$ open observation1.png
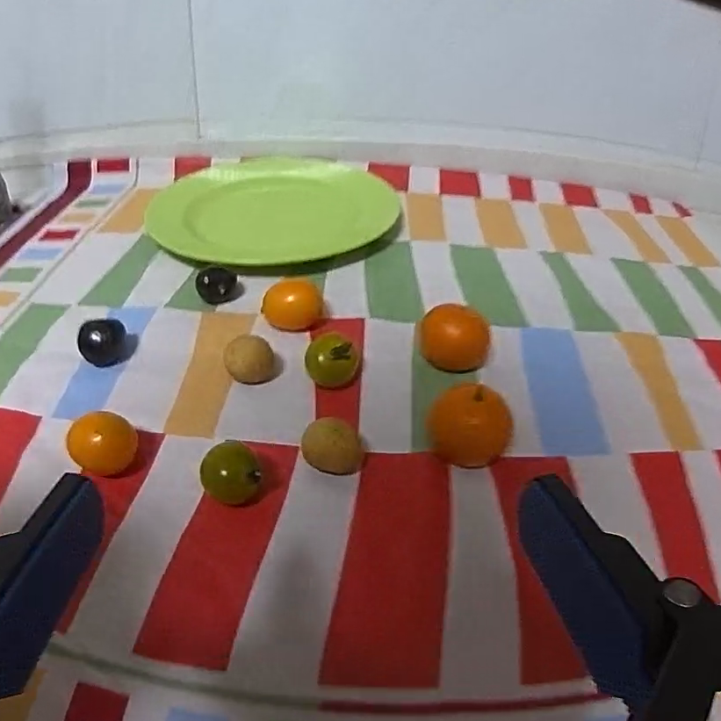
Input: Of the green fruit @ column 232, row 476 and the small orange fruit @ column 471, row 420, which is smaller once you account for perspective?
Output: green fruit
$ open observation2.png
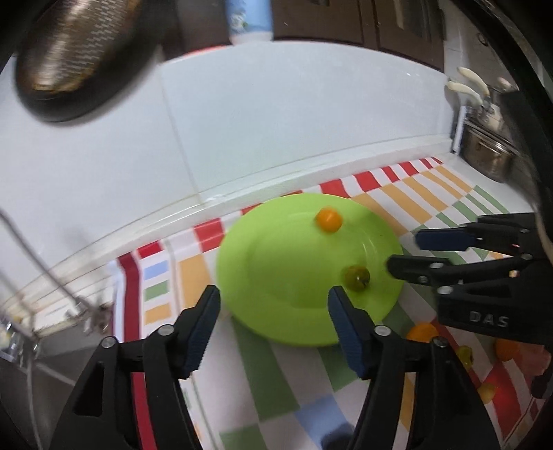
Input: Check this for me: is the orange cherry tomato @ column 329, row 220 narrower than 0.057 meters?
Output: yes
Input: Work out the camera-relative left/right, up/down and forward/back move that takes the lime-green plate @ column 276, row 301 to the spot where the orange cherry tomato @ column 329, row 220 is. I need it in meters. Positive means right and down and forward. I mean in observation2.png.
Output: +0.066, -0.086, +0.048
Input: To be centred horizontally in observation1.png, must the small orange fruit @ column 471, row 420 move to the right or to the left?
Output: left
